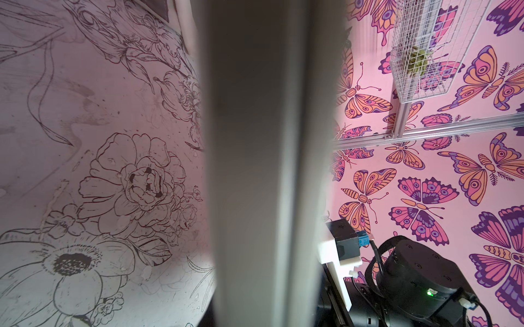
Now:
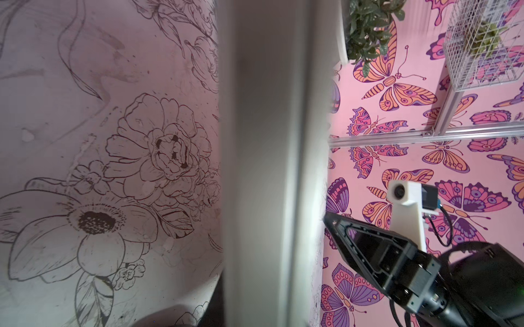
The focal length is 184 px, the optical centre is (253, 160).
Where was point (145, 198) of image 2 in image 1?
[120, 232]
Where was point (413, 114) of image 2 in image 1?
[375, 120]
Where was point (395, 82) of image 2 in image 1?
[355, 94]
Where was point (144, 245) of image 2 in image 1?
[122, 278]
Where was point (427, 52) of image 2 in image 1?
[379, 68]
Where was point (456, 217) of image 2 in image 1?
[417, 210]
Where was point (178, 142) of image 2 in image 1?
[151, 173]
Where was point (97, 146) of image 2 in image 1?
[70, 190]
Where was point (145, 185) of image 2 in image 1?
[120, 220]
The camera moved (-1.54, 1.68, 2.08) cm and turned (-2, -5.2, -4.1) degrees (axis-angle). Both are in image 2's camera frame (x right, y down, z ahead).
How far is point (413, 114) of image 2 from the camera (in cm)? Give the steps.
Match in image 1: (375, 120)
Lens distortion: small
With the camera's turn undone = (375, 120) rotated by (2, 5.2, 4.1) degrees = (405, 120)
Shift in x = 405 - 413 = -8 px, too small to triangulate
Depth by eye ≈ 65.3 cm
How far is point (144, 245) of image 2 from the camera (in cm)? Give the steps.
Match in image 1: (122, 278)
Lens distortion: small, but non-square pixels can throw off triangulation
Depth by eye ≈ 16.0 cm
